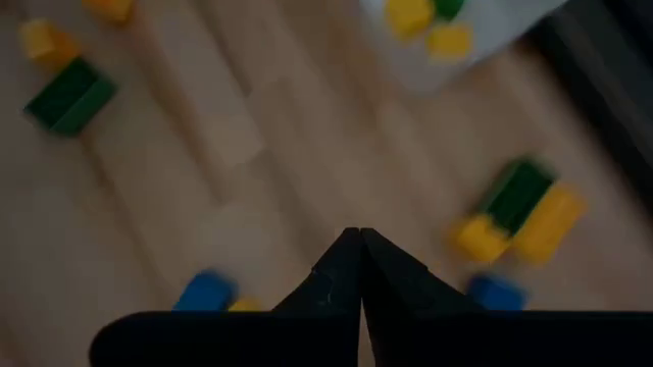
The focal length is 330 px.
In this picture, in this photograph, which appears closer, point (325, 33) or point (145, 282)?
point (145, 282)

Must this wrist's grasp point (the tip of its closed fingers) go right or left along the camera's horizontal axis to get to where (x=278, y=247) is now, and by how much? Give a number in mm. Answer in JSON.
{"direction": "left", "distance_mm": 54}

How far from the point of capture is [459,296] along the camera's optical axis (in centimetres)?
6.4

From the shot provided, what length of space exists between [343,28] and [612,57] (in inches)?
9.31

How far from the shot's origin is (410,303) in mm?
60

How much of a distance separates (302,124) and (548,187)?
0.684 ft

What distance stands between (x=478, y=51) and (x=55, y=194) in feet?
1.30

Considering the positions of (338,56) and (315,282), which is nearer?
(315,282)

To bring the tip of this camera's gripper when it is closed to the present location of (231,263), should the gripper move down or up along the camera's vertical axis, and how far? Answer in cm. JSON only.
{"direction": "down", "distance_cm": 4.8}

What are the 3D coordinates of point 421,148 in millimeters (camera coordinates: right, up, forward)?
(81, 33, 290)

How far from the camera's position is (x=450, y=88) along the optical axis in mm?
296

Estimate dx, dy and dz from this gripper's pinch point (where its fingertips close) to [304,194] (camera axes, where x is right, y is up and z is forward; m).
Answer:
(-0.032, 0.011, 0.178)

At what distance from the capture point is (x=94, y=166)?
29.3 centimetres

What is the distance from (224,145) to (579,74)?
315mm

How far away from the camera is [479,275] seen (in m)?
0.28

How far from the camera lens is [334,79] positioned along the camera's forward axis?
0.981 ft

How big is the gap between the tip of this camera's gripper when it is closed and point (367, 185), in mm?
181

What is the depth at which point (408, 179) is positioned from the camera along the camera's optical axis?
28.7cm

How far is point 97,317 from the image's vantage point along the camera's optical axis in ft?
0.91

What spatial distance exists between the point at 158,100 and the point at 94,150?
73 millimetres

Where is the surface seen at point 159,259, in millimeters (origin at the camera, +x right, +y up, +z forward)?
(-146, -63, 283)

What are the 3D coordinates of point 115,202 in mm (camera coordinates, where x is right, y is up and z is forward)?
(-188, -15, 289)

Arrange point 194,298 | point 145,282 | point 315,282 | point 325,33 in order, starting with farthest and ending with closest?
point 325,33
point 145,282
point 194,298
point 315,282

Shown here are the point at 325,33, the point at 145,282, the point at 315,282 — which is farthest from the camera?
the point at 325,33

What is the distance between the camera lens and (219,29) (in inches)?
12.08

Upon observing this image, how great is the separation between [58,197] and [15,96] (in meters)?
0.11

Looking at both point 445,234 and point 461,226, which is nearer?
point 461,226
